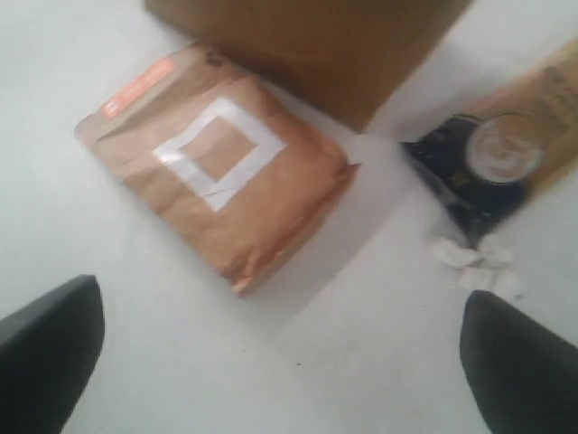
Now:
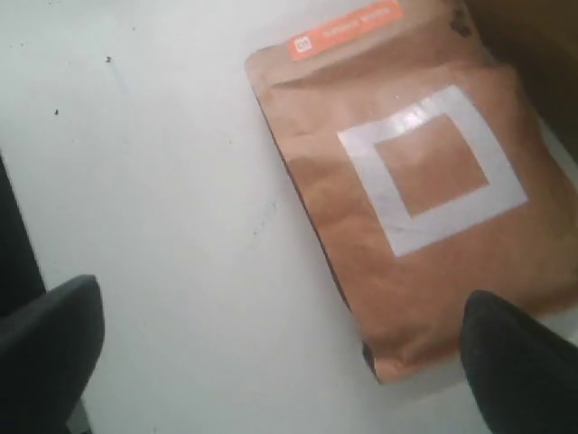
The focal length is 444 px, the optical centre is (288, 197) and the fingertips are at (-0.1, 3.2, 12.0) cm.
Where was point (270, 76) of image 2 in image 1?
[94, 134]
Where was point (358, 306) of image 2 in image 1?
[206, 254]
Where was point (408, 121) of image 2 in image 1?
[196, 128]
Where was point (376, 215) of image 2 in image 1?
[193, 192]
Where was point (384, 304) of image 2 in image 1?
[221, 245]
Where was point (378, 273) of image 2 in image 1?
[209, 227]
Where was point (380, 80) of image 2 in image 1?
[172, 110]
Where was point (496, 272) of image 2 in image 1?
[283, 195]
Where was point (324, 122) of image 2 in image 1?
[141, 149]
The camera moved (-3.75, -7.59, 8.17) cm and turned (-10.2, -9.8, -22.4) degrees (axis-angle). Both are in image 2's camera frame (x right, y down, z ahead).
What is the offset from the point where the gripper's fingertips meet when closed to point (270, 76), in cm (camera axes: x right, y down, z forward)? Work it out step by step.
Match in image 1: (94, 134)
Lens distortion: small
Without the rotation = (94, 134) rotated by (10.2, 9.8, 22.4) degrees = (222, 2)
Parallax in y = 2 − 76 = -74 px
Pixels from centre = 2 − 197 = -195 px
Depth = (focal length × move down − pixels from centre × move ahead) / parallax = (444 × (-7.59) − (-195) × 8.17) / (-74) = (-3369.96 − (-1593.15)) / (-74) = -1776.81 / (-74) = 24.0 cm
Right of the camera = (x − centre x) × depth / focal length = (270 − 288) × 24.0 / 444 = -1.0 cm
Down from the camera = (y − centre y) × depth / focal length = (76 − 197) × 24.0 / 444 = -6.5 cm
From the fingertips = (right, down, depth) − fingertips = (-1.0, -6.5, 24.0) − (-0.1, 3.2, 12.0) = (-0.9, -9.7, 12.0) cm
Would the fingertips close on that exact spot? no
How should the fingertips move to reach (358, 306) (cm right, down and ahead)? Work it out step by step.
Match in image 1: (206, 254)
Lens distortion: small
Without the rotation = (206, 254) rotated by (10.2, 9.8, 22.4) degrees = (281, 156)
Parallax in y = 156 − 306 = -150 px
Pixels from centre = 156 − 197 = -41 px
Depth = (focal length × move down − pixels from centre × move ahead) / parallax = (444 × (-7.59) − (-41) × 8.17) / (-150) = (-3369.96 − (-334.97)) / (-150) = -3034.99 / (-150) = 20.2 cm
Right of the camera = (x − centre x) × depth / focal length = (358 − 288) × 20.2 / 444 = 3.2 cm
Down from the camera = (y − centre y) × depth / focal length = (306 − 197) × 20.2 / 444 = 5.0 cm
From the fingertips = (right, down, depth) − fingertips = (3.2, 5.0, 20.2) − (-0.1, 3.2, 12.0) = (3.3, 1.8, 8.2) cm
Would the fingertips close on that exact spot? no
